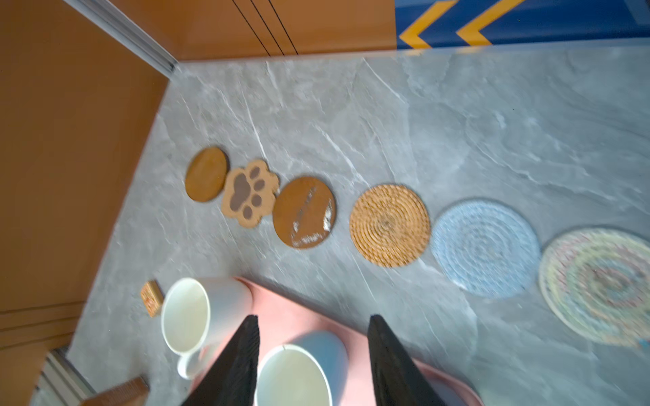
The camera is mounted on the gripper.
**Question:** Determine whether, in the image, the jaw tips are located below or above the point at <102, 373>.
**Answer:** In the image, the jaw tips are above the point at <102, 373>.

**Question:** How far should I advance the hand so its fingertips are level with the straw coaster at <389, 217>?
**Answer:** 20.8 centimeters.

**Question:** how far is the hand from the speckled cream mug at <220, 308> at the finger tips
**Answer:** That's about 24.7 centimeters.

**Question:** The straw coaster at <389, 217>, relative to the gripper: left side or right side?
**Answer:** For the straw coaster at <389, 217>, it's right.

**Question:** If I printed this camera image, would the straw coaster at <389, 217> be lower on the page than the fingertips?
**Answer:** No.

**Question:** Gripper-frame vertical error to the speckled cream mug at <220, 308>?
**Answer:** It's 16.3 centimeters down in the gripper's frame.

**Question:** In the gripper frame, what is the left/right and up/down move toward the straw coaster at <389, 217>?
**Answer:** You'd move 10.3 centimeters right and 7.9 centimeters down.

